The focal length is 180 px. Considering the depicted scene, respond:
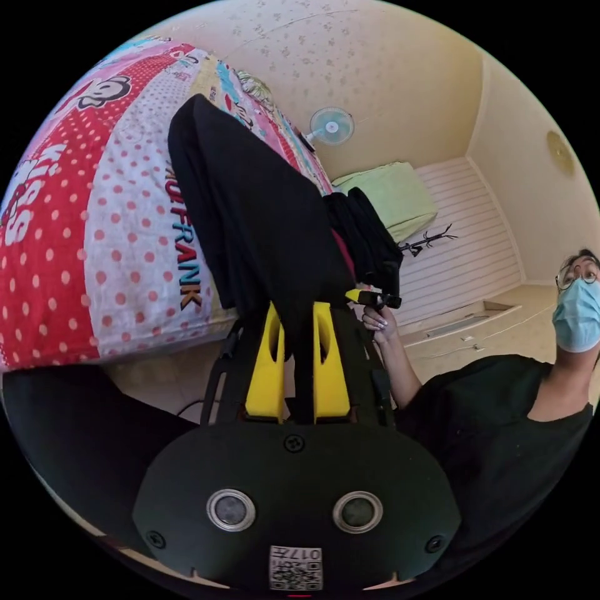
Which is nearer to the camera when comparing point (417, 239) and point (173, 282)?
point (173, 282)

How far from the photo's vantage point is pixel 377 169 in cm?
197.3

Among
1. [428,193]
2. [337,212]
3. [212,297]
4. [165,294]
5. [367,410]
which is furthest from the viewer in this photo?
[428,193]

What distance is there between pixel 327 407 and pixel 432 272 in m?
2.933

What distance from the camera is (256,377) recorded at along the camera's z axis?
0.073 metres

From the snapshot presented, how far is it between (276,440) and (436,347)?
76.85 inches

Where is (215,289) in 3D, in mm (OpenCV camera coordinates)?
(-98, -20, 184)

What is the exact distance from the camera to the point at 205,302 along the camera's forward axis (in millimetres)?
174

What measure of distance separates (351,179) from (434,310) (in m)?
2.319

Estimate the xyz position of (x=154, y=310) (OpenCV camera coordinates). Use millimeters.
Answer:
(-133, 4, 124)

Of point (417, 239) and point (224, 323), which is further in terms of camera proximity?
point (417, 239)

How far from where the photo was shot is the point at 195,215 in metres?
0.153

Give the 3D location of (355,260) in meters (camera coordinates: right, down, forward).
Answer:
(0.195, -0.172, 0.637)

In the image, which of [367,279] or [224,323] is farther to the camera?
[367,279]

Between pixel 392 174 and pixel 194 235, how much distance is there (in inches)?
114.54

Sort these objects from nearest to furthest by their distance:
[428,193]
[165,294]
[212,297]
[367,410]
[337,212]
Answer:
1. [367,410]
2. [165,294]
3. [212,297]
4. [337,212]
5. [428,193]

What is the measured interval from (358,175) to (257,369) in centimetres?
288.1

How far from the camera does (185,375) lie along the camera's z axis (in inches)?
25.98

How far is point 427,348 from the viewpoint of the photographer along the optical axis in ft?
4.977

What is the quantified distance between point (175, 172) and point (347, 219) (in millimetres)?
586

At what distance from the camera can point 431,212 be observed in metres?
1.843

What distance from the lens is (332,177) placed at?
210.2 centimetres

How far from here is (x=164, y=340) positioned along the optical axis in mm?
143
